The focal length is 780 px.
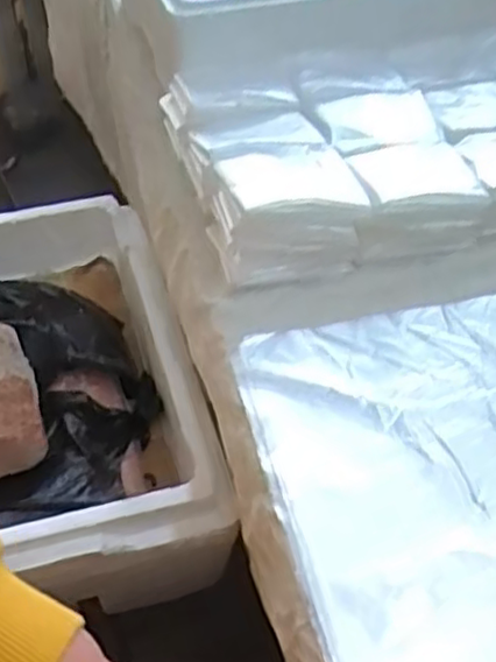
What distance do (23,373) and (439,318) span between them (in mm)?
277

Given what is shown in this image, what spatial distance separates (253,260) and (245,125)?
114 mm

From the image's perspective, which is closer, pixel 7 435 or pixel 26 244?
pixel 7 435

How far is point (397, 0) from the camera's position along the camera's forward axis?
62.7cm

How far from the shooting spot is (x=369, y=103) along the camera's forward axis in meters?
0.590

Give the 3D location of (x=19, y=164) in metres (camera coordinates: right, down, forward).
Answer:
(-0.430, -0.309, 1.479)

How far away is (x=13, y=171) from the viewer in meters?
1.474

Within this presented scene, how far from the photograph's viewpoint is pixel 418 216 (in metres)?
0.520

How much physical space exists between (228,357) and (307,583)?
155 millimetres

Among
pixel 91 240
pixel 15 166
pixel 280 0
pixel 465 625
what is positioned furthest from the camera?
pixel 15 166

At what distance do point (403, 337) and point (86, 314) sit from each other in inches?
9.96

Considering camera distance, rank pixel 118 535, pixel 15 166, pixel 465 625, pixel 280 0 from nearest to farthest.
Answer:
pixel 465 625, pixel 118 535, pixel 280 0, pixel 15 166

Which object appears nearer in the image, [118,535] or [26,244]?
[118,535]

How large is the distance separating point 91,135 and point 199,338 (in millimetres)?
1132

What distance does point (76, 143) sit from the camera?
1.524 meters

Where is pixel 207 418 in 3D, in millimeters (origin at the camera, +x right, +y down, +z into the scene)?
(-28, 61, 537)

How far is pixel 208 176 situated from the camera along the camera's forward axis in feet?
1.750

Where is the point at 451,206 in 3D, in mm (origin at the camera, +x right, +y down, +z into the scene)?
(130, -78, 522)

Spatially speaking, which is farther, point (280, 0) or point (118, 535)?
point (280, 0)

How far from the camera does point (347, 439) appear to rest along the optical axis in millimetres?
436

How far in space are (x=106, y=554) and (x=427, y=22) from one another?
0.474 m

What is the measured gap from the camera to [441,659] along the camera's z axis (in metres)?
0.362

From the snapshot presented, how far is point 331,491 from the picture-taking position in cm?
41.2
